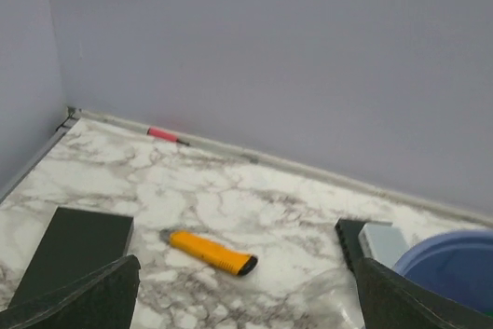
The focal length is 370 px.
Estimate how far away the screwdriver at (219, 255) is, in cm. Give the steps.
Real size ≈ 14.5 cm
Endpoints: (160, 234), (253, 268)
Size in pixels = sqrt((253 - 160)^2 + (268 - 234)^2) = 99 px
Distance from the camera = focal length * real size / size in pixels = 370 * 14.5 / 99 = 54.2 cm
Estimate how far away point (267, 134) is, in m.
0.700
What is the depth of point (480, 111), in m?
0.620
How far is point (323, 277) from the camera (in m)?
0.548
